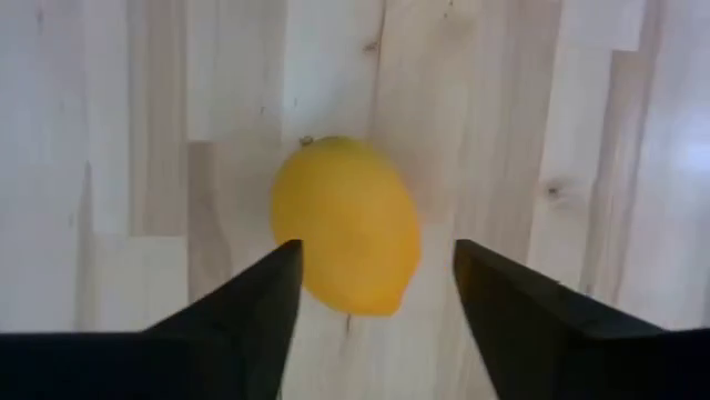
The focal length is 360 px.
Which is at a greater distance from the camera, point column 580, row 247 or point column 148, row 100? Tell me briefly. It would be point column 580, row 247.
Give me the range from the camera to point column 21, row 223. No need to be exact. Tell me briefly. Close to 7 inches.
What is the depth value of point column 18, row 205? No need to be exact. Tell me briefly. That's 7 inches.
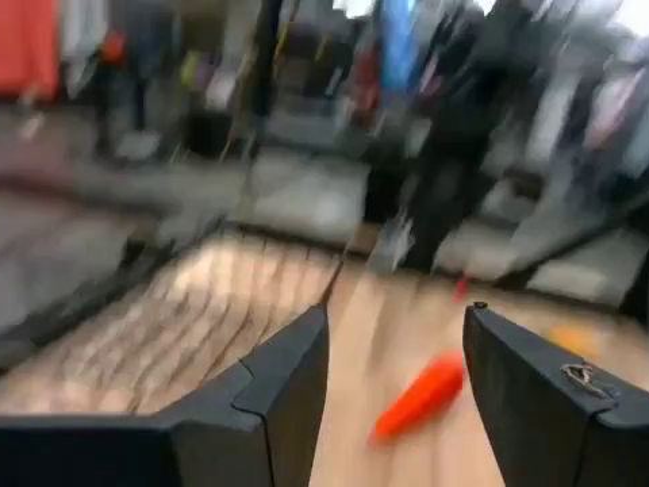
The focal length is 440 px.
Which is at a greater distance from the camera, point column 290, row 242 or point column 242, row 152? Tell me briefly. It would be point column 242, row 152.
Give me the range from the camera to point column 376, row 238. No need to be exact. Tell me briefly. Close to 33 inches.
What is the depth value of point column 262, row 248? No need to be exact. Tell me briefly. That's 30 inches.
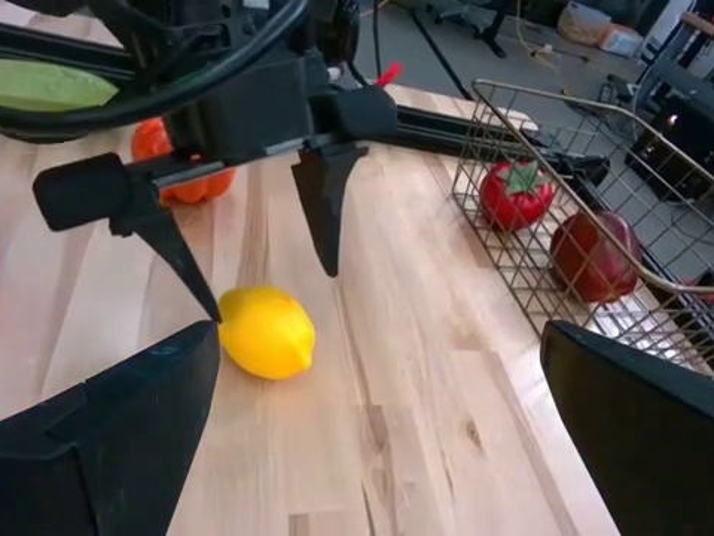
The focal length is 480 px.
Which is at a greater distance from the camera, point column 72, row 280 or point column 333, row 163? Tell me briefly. It would be point column 72, row 280.
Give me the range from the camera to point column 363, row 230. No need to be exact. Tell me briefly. Close to 18 inches.
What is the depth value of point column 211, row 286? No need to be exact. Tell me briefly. That's 14 inches.
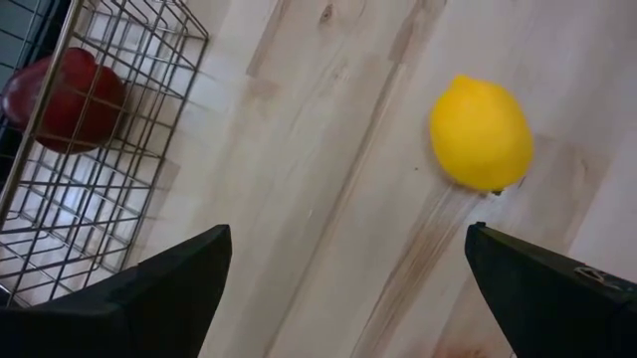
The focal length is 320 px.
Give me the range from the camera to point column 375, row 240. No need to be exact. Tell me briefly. Close to 9 inches.
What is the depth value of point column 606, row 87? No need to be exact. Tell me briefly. That's 8 inches.
